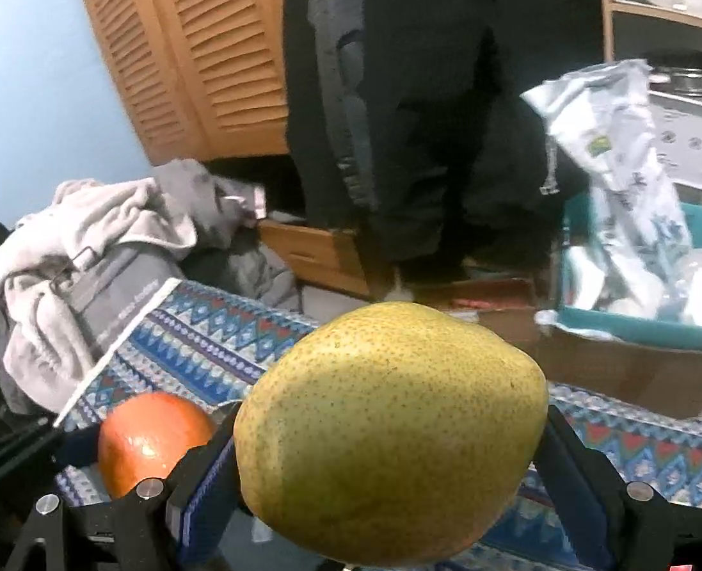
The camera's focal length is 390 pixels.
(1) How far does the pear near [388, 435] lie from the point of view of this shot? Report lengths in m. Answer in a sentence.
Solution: That's 0.079 m.
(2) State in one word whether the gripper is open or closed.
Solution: Open
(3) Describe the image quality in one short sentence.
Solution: The image is fairly clear up front, but the background looks a little soft and smudgy.
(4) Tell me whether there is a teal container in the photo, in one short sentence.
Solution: Yes, there is a teal container on the right side.
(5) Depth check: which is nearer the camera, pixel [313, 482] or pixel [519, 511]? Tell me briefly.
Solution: pixel [313, 482]
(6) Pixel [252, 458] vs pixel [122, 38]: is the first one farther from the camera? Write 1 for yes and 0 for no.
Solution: 0
